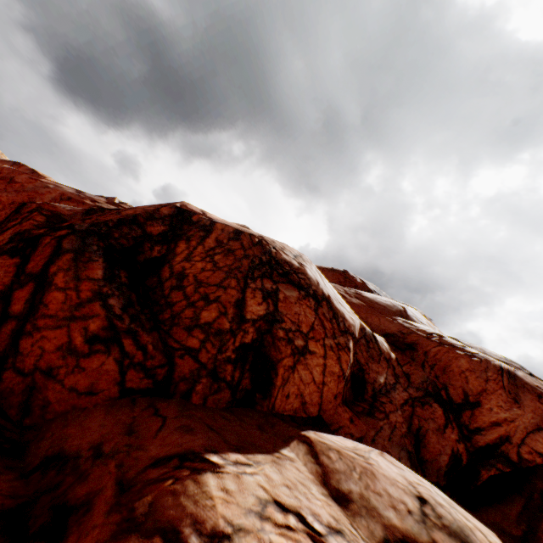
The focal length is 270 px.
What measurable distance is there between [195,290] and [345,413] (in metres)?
7.07

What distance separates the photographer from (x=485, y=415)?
1219 cm

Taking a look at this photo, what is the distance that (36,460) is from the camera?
5.49 m

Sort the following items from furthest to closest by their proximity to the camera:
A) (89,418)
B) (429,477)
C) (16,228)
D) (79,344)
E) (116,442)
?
(429,477), (16,228), (79,344), (89,418), (116,442)

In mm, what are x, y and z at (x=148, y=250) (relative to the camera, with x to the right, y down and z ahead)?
(-4181, -704, 9195)

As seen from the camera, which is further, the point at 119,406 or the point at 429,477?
the point at 429,477

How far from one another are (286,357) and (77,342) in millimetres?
5763

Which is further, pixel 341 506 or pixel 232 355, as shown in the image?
pixel 232 355

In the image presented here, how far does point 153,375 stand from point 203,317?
191cm

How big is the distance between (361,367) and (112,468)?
947 centimetres

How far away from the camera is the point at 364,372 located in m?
11.6

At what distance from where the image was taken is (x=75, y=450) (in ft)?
18.2

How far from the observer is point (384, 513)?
5.61m

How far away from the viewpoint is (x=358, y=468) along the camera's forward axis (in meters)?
6.56

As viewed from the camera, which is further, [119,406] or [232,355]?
[232,355]

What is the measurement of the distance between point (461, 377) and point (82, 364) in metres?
15.5

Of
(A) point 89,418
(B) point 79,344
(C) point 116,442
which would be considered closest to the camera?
(C) point 116,442

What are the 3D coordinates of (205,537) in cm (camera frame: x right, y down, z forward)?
(-93, 377, 385)

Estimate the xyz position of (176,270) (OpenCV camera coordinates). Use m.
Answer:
(-3.18, -0.04, 9.03)

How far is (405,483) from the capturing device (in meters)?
6.59

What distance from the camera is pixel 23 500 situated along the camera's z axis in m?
4.77

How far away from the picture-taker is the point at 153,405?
6586mm

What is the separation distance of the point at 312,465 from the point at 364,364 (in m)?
6.16
